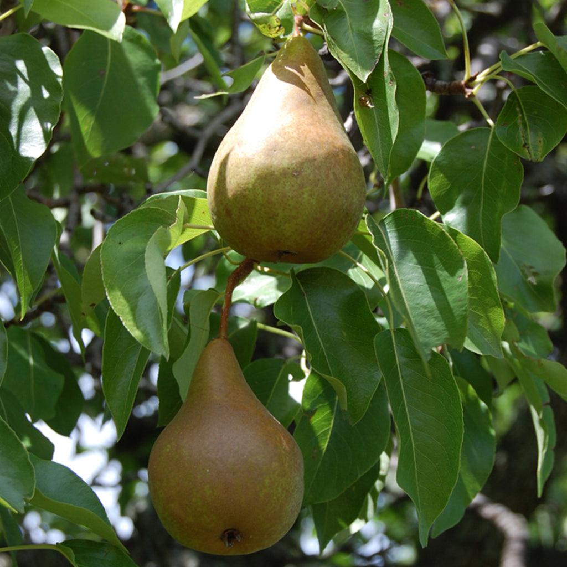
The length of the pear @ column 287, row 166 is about 0.095 metres.
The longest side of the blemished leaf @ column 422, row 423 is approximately 0.093 metres.
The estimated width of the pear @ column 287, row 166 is 0.063 metres.
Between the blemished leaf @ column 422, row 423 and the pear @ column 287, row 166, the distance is 0.128 metres.
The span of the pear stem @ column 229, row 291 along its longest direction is 0.038 metres.
